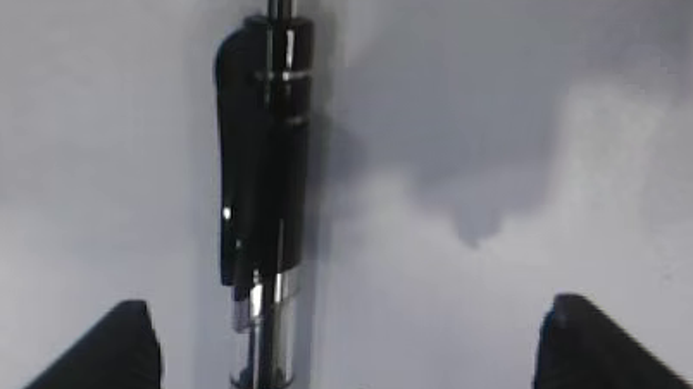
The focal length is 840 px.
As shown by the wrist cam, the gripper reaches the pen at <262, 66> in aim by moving up.
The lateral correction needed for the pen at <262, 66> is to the left.
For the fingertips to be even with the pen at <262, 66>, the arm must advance 30 mm.
